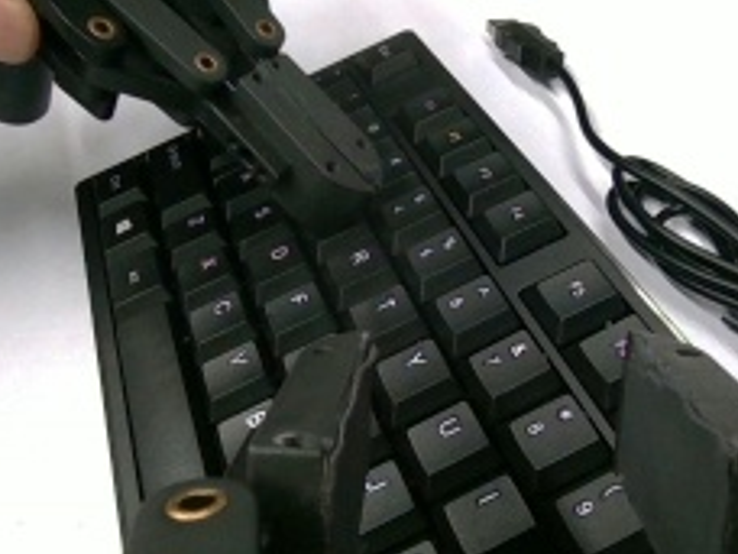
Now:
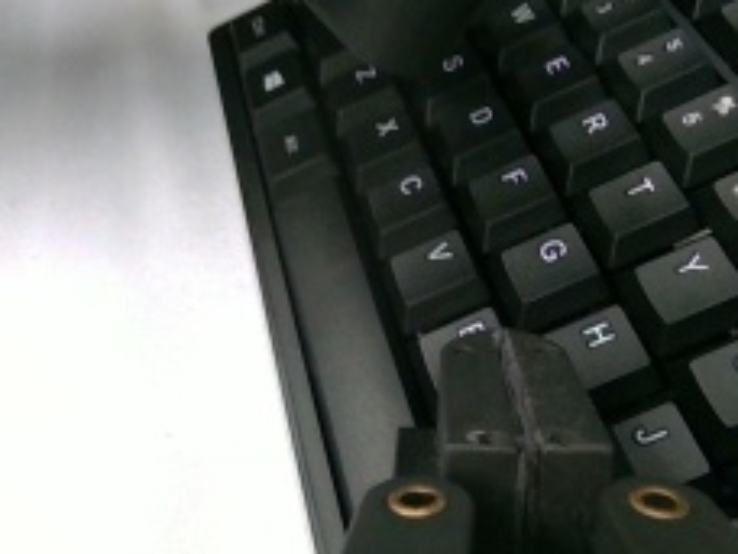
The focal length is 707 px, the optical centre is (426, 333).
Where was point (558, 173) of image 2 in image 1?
[331, 294]
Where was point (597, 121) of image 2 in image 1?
[361, 255]
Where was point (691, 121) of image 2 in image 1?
[425, 254]
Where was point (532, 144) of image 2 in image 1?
[316, 273]
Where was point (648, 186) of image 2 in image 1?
[392, 303]
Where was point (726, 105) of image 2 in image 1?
[450, 242]
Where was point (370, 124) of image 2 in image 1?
[196, 260]
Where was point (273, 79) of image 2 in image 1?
[124, 225]
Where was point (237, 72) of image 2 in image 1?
[96, 219]
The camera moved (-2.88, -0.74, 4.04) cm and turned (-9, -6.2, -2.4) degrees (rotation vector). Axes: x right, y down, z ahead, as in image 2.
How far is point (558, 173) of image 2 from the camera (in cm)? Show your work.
Match in image 1: (331, 294)
Lens distortion: small
Without the rotation = (331, 294) rotated by (9, 6.2, 2.4) degrees = (411, 179)
Disparity in x = 411 - 558 = -147 px
Pixels from centre = 411 - 426 = -15 px
Depth = (focal length * move right - pixels from centre * move ahead) / disparity = (707 * (-2.88) - (-15) * 4.04) / (-147) = (-2036.16 - (-60.6)) / (-147) = -1975.56 / (-147) = 13.4 cm
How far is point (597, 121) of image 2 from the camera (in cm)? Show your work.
Match in image 1: (361, 255)
Lens distortion: small
Without the rotation = (361, 255) rotated by (9, 6.2, 2.4) degrees = (443, 139)
Disparity in x = 443 - 597 = -154 px
Pixels from centre = 443 - 426 = 17 px
Depth = (focal length * move right - pixels from centre * move ahead) / disparity = (707 * (-2.88) - 17 * 4.04) / (-154) = (-2036.16 - 68.68) / (-154) = -2104.84 / (-154) = 13.7 cm
